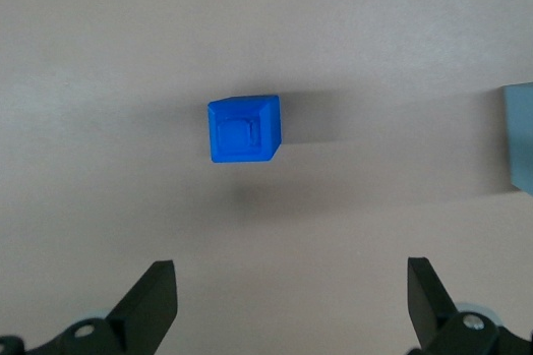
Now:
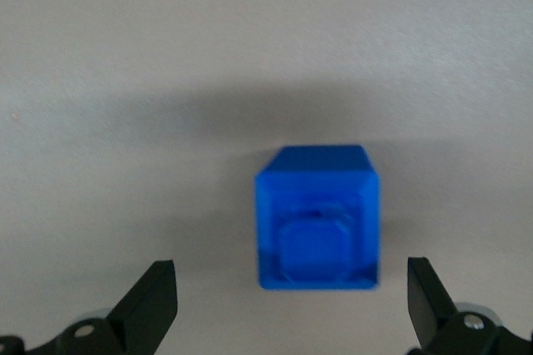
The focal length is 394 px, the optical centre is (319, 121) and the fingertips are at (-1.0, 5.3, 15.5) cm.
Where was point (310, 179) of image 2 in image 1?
[235, 104]
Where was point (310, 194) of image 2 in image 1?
[235, 111]
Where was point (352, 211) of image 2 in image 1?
[254, 118]
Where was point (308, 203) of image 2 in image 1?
[233, 115]
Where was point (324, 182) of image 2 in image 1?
[242, 105]
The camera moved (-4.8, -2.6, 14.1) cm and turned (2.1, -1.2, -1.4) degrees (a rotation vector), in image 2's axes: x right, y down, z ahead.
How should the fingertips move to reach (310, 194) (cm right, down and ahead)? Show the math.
Match in image 1: (235, 111)
Lens distortion: small
Corrected for the turn = (235, 111) rotated by (-2.1, 1.2, 1.4) degrees = (244, 124)
Shift in y = 124 − 194 = -70 px
Pixels from centre = 124 − 121 = 3 px
Depth = (focal length × move down − pixels from centre × move ahead) ÷ shift = (394 × (-2.6) − 3 × 14.1) ÷ (-70) = (-1024.4 − 42.3) ÷ (-70) = -1066.7 ÷ (-70) = 15.2 cm
Right of the camera = (x − centre x) × depth ÷ focal length = (310 − 319) × 15.2 ÷ 394 = -0.3 cm
Down from the camera = (y − centre y) × depth ÷ focal length = (194 − 121) × 15.2 ÷ 394 = 2.8 cm
Offset = (right, down, depth) − fingertips = (-0.3, 2.8, 15.2) − (-1.0, 5.3, 15.5) = (0.7, -2.5, -0.3) cm
Between the fingers? no
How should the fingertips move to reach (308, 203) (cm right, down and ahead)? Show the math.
Match in image 1: (233, 115)
Lens distortion: small
Corrected for the turn = (233, 115) rotated by (-2.1, 1.2, 1.4) degrees = (242, 127)
Shift in y = 127 − 203 = -76 px
Pixels from centre = 127 − 121 = 6 px
Depth = (focal length × move down − pixels from centre × move ahead) ÷ shift = (394 × (-2.6) − 6 × 14.1) ÷ (-76) = (-1024.4 − 84.6) ÷ (-76) = -1109 ÷ (-76) = 14.6 cm
Right of the camera = (x − centre x) × depth ÷ focal length = (308 − 319) × 14.6 ÷ 394 = -0.4 cm
Down from the camera = (y − centre y) × depth ÷ focal length = (203 − 121) × 14.6 ÷ 394 = 3.0 cm
Offset = (right, down, depth) − fingertips = (-0.4, 3.0, 14.6) − (-1.0, 5.3, 15.5) = (0.6, -2.3, -0.9) cm
Between the fingers? no
